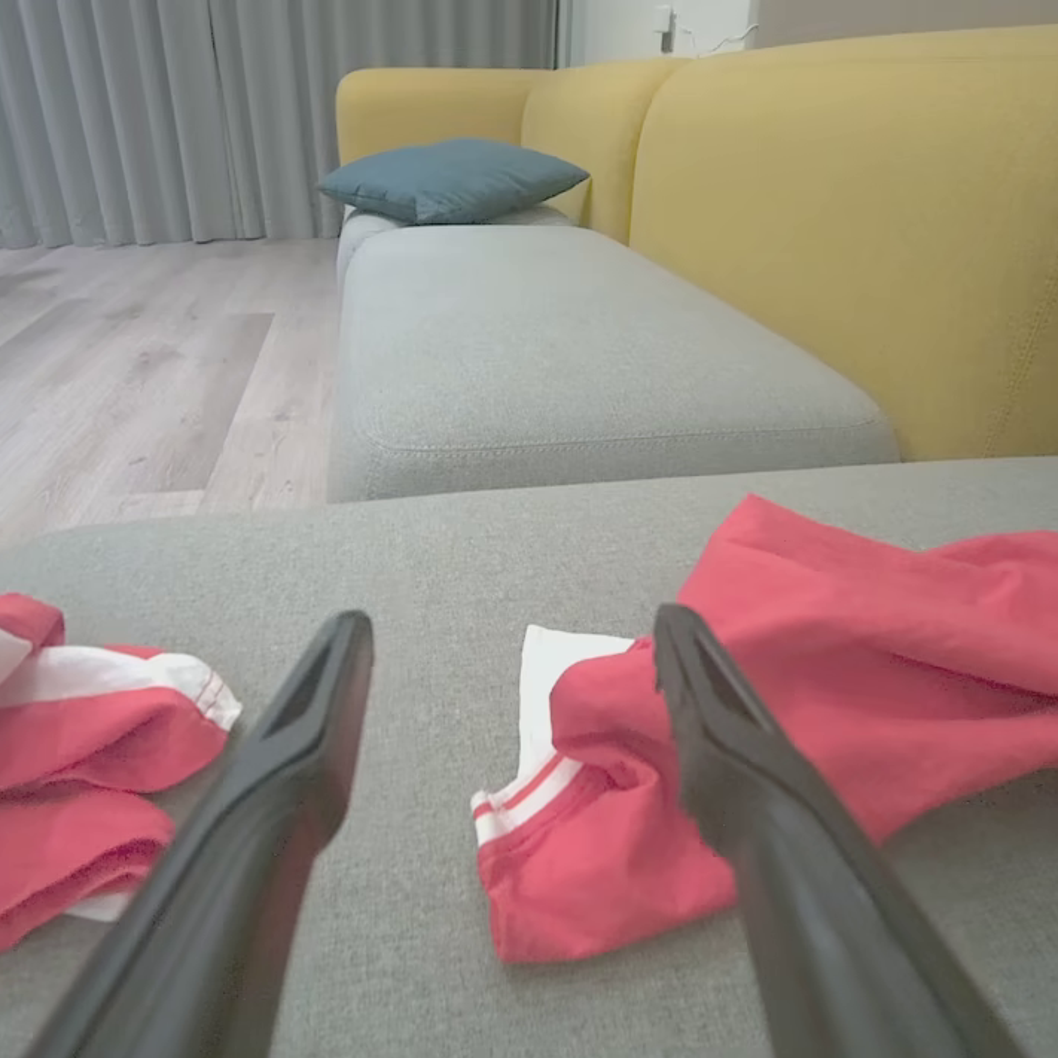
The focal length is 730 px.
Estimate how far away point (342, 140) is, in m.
2.603
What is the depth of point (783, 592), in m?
0.249
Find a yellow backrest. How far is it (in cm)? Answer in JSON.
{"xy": [1015, 210], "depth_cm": 61.8}
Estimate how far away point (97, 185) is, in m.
3.175
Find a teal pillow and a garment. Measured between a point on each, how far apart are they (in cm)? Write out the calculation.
Teal pillow: at (459, 180), depth ≈ 158.8 cm
Garment: at (967, 664), depth ≈ 22.7 cm
Difference in the image plane ≈ 92.1 cm
Depth difference = 158.8 - 22.7 = 136.1 cm
Total distance = √(difference in the image plane² + depth difference²) = √(92.1² + 136.1²) = 164.3 cm
